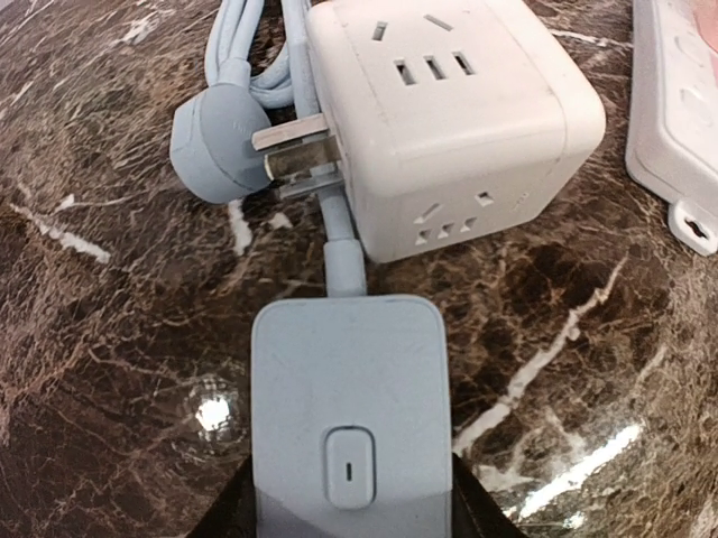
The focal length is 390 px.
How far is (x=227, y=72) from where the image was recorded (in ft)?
0.39

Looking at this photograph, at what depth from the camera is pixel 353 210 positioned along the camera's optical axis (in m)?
0.10

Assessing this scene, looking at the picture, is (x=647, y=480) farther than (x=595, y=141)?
Yes

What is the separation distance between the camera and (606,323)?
106mm

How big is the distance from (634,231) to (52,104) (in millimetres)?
281

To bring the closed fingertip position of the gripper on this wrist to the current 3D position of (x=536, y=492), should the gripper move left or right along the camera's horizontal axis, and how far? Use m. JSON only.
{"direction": "right", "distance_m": 0.053}

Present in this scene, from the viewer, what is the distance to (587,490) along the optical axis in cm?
9.0

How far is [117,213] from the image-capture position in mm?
128

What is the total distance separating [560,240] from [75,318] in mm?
173

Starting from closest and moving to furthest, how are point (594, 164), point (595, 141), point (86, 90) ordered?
1. point (595, 141)
2. point (594, 164)
3. point (86, 90)

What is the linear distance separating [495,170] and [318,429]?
0.06 meters

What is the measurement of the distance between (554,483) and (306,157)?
118 mm

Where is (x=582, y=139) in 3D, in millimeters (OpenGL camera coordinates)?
(49, 27, -67)

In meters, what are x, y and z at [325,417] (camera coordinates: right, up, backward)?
(-0.005, -0.031, -0.077)

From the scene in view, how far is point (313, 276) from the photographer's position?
0.381 feet

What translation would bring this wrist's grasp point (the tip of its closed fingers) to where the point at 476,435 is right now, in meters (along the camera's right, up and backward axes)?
(0.034, 0.007, -0.007)

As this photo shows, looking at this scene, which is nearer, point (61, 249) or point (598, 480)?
point (598, 480)

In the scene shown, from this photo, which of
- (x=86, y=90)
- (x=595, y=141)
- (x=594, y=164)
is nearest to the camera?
(x=595, y=141)

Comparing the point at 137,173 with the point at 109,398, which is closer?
the point at 109,398

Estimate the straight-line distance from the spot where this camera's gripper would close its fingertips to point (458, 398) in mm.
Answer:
35

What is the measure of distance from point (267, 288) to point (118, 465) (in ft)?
0.26

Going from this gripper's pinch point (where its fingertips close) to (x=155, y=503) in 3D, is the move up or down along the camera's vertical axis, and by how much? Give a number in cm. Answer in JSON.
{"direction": "down", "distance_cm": 2.1}

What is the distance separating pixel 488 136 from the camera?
6.4cm

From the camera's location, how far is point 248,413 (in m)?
0.10

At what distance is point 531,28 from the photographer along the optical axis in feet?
0.23

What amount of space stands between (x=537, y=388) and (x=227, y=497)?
8.9cm

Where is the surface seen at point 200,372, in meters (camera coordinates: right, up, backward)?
(-0.046, -0.031, -0.109)
